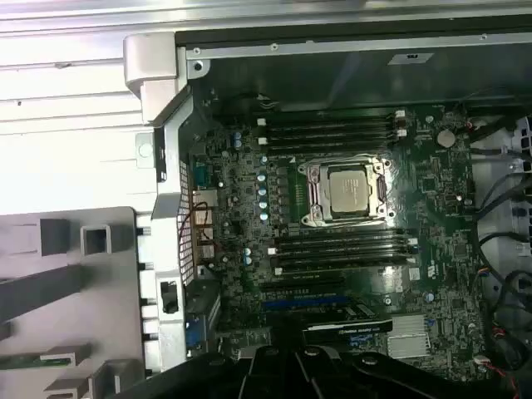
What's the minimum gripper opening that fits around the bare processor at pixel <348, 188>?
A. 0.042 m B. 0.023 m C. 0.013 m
A
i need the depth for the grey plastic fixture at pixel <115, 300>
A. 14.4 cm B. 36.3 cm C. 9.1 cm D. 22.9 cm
B
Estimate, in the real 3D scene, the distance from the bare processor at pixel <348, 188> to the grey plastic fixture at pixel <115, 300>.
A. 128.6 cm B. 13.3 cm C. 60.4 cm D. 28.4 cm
D
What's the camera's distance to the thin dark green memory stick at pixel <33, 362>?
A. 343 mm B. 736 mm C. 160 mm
A
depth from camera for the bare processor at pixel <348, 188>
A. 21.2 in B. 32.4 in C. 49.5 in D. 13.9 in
D
